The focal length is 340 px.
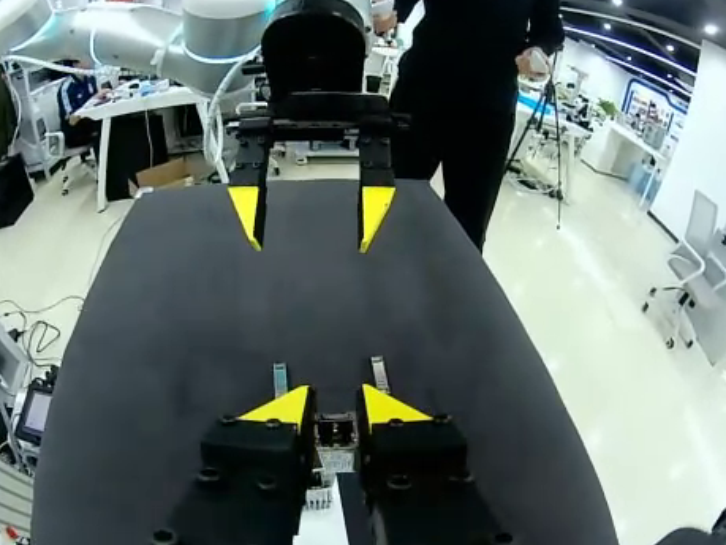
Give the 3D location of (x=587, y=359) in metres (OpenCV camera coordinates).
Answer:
(1.140, 0.439, 1.374)

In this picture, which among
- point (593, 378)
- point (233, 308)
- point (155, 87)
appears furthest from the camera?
point (155, 87)

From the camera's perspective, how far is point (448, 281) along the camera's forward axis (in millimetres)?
507

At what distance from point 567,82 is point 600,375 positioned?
278.2 centimetres

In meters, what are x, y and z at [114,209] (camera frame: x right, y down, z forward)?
(-1.764, -0.452, 1.876)

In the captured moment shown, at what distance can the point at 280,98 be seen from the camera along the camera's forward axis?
0.21 m

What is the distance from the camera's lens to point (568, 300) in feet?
5.48

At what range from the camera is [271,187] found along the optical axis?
2.187 feet

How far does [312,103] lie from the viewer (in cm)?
21.5

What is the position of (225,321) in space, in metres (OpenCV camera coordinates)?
(-0.182, 0.066, 0.416)

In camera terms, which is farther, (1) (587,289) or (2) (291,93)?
(1) (587,289)

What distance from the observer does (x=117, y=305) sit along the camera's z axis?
40.6 cm

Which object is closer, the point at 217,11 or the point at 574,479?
the point at 217,11

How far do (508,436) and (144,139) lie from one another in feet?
8.14

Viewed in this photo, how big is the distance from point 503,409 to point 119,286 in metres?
0.58

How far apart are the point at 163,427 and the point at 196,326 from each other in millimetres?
149

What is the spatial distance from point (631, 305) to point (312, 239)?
2.22 meters

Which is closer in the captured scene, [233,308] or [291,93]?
[291,93]

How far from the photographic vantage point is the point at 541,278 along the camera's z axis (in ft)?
5.87

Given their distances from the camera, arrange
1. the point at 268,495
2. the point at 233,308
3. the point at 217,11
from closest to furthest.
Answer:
1. the point at 268,495
2. the point at 217,11
3. the point at 233,308

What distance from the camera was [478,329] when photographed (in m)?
0.44

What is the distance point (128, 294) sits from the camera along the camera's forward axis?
1.391 ft

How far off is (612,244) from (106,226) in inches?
151.16
